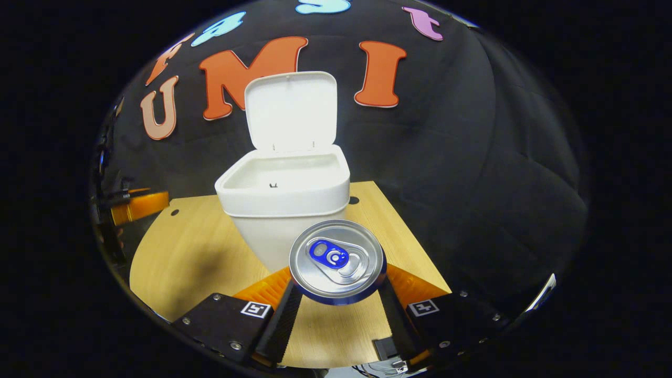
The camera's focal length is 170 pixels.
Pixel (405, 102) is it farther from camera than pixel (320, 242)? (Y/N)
Y

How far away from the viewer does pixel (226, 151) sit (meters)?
0.496

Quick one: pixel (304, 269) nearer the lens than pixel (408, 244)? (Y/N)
Y

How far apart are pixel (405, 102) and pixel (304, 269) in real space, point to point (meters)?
0.613

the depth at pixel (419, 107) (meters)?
0.484

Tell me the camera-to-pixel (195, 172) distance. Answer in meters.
0.524

